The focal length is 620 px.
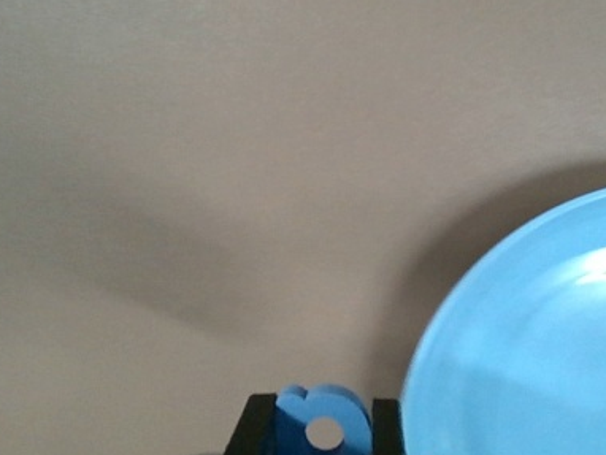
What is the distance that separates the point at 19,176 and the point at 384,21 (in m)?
0.15

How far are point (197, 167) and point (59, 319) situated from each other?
0.08 m

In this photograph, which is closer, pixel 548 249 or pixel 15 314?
pixel 548 249

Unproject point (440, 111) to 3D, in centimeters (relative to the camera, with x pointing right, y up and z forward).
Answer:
(5.2, 4.4, 22.9)

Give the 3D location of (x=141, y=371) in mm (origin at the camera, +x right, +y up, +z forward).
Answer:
(-65, -58, 257)

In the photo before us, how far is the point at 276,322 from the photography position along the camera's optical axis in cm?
25.0

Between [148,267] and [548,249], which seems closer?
[548,249]

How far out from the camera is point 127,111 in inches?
9.28

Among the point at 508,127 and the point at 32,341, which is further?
the point at 32,341

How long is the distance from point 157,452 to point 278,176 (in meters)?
0.13

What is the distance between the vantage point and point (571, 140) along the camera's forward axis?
0.751 feet

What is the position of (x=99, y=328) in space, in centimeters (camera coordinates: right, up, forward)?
(-8.1, -4.0, 25.4)

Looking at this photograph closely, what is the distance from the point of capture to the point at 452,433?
0.24 metres

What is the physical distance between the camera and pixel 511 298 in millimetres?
232

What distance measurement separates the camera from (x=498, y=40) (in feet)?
0.73

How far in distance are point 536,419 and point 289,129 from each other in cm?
15.5

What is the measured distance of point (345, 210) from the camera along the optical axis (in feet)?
0.78

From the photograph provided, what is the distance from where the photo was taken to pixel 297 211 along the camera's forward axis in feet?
0.79

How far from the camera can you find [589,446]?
248 mm

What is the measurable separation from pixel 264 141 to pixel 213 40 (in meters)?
0.04

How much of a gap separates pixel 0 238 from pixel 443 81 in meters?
0.18
